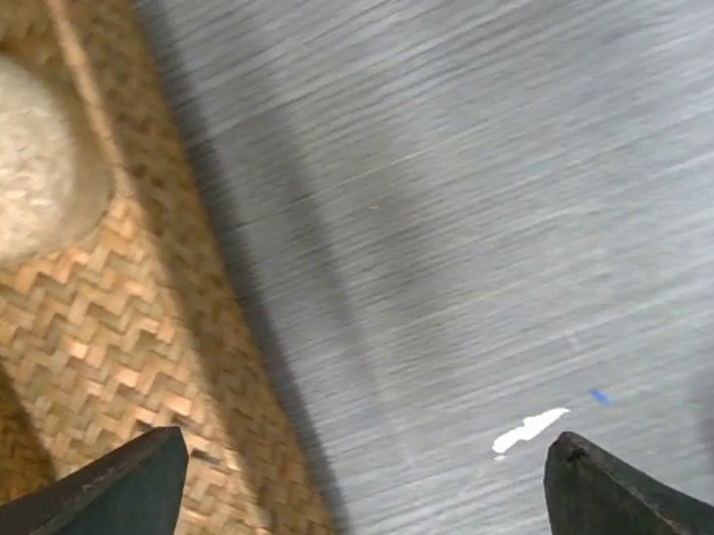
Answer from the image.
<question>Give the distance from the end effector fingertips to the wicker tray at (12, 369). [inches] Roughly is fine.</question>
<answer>7 inches</answer>
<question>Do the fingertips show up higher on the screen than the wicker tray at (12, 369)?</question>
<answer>no</answer>
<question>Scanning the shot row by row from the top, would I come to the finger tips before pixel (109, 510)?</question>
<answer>yes</answer>
